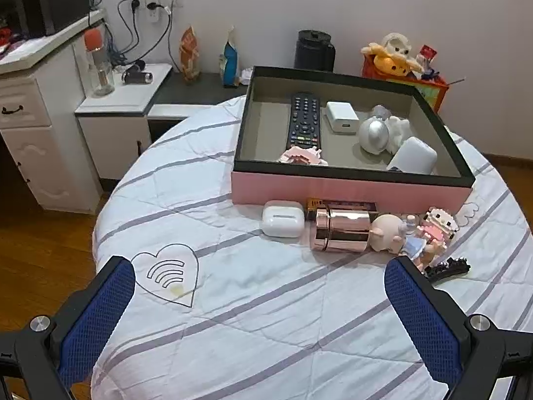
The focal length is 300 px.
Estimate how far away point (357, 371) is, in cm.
19.4
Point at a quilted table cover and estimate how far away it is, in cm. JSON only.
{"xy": [265, 350], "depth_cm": 21.1}
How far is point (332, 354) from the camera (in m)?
0.206
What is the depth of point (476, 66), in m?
1.151
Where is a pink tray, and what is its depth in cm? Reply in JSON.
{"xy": [343, 190], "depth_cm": 30.7}
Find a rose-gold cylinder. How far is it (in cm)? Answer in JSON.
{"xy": [346, 229], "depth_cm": 26.5}
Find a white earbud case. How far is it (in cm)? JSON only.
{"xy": [283, 219], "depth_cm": 29.2}
